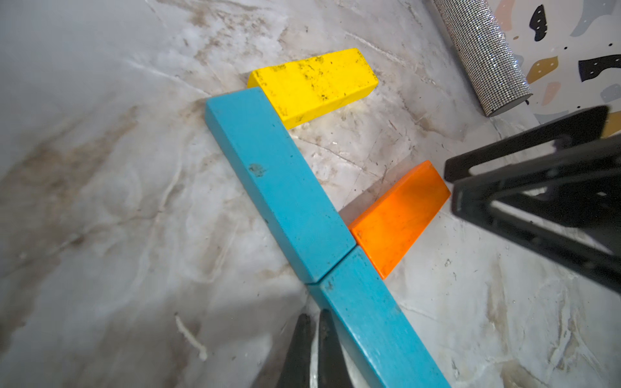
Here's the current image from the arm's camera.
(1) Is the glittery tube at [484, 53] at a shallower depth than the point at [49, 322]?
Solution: no
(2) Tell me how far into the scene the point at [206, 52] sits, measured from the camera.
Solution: around 0.116m
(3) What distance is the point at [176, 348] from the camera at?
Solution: around 0.077m
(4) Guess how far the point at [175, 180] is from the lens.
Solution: around 0.092m
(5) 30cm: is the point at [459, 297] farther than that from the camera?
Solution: no
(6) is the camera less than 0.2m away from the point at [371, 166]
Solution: yes
